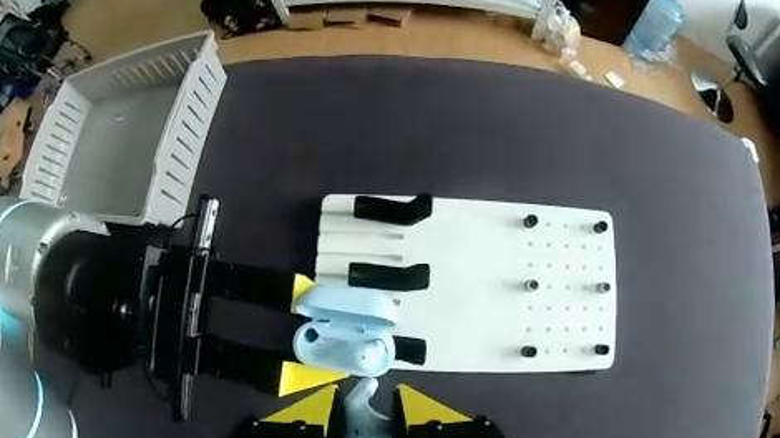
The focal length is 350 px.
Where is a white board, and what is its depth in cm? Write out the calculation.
Pixel: (477, 312)
Edge pixels: (463, 370), (469, 201)
Size in pixels = sqrt((469 - 463)^2 + (370 - 201)^2) = 169 px
Real size: about 15.5 cm
Distance from the camera = focal length * real size / size in pixels = 350 * 15.5 / 169 = 32.1 cm
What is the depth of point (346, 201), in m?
0.329
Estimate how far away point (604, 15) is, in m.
1.003
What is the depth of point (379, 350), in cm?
15.7
